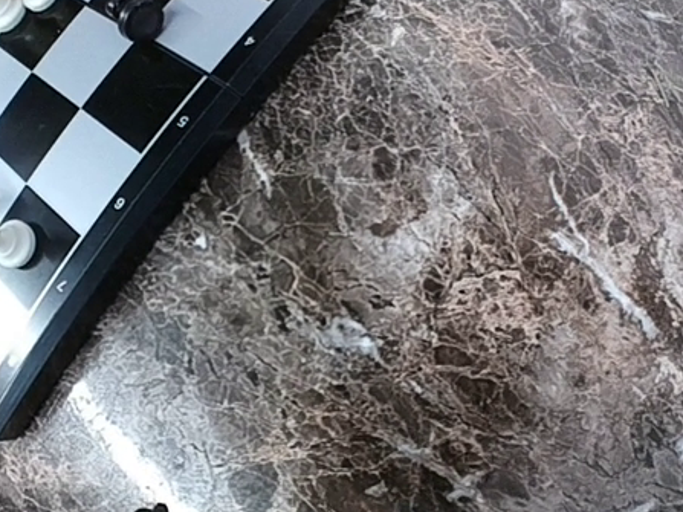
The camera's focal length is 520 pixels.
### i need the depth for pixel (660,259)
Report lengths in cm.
15 centimeters

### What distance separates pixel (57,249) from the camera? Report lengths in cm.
15 centimeters

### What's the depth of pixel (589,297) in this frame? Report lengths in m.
0.15 meters

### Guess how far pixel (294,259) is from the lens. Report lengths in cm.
16 centimeters

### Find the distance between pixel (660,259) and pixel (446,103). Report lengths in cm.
9 centimeters

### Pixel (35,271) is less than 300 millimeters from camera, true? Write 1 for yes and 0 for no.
1

